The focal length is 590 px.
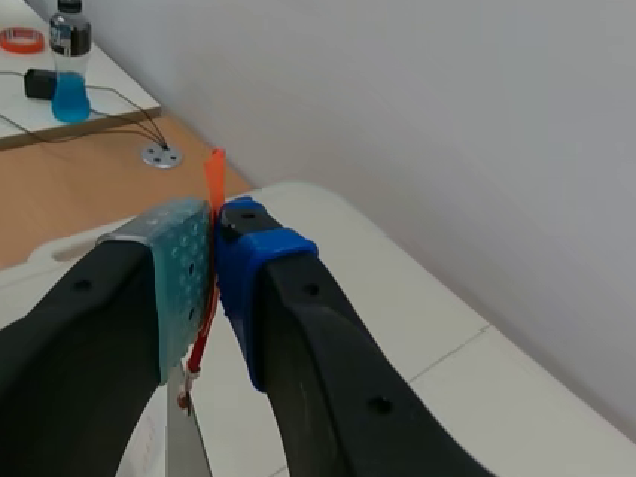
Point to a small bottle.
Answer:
[70, 81]

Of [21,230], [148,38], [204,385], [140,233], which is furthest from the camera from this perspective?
[148,38]

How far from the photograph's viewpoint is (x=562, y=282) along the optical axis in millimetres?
685

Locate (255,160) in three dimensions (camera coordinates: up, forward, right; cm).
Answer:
(13.7, 101.0, -11.0)

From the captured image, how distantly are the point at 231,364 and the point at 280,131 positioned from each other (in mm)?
523

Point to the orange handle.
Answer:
(215, 190)

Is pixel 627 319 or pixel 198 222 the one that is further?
pixel 627 319

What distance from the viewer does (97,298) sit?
8.3 centimetres

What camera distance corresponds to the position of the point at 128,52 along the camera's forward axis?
119.1 cm

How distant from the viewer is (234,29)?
3.051 ft

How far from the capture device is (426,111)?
2.397 feet

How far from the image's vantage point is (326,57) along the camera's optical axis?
813 millimetres

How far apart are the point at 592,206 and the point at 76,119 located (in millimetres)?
849

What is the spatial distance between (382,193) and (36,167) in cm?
56.3

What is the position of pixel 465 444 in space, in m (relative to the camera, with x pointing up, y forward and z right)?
(-0.168, 0.494, 0.119)

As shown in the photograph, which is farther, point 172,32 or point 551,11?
point 172,32

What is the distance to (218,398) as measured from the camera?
0.466 m

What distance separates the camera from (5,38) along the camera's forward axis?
1.172 meters

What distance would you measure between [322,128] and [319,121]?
0.012 meters
